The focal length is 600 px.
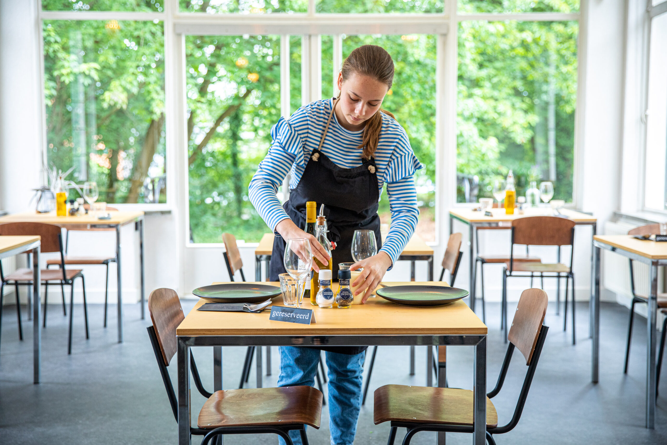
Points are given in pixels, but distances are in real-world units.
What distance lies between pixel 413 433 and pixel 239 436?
1.18 meters

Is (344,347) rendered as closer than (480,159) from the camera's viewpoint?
Yes

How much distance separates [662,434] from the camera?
251cm

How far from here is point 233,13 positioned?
4.88 m

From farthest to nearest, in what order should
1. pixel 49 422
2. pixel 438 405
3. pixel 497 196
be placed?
pixel 497 196, pixel 49 422, pixel 438 405

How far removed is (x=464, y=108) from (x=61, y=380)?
3.62 metres

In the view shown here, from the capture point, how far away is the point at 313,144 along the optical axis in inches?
73.4

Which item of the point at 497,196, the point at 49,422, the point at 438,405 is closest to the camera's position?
the point at 438,405

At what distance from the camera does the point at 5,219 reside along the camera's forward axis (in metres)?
3.96

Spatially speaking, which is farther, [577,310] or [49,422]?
[577,310]

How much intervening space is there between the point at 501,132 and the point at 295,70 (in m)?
1.82

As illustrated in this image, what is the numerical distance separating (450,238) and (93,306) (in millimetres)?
3128

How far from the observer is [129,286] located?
498 cm

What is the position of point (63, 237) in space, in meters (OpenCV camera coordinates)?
(-2.19, 0.12, 4.83)

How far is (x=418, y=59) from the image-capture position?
16.4ft

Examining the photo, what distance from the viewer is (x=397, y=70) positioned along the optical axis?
5.00m

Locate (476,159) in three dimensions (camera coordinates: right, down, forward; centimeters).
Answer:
(121, -54, 507)

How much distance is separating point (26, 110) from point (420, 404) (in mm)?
4331

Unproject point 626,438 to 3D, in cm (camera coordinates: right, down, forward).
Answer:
(122, 90, 248)

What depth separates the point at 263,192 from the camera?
1.80m

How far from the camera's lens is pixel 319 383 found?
278 cm

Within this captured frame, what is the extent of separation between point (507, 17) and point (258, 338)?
431 centimetres

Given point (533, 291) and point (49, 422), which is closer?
point (533, 291)
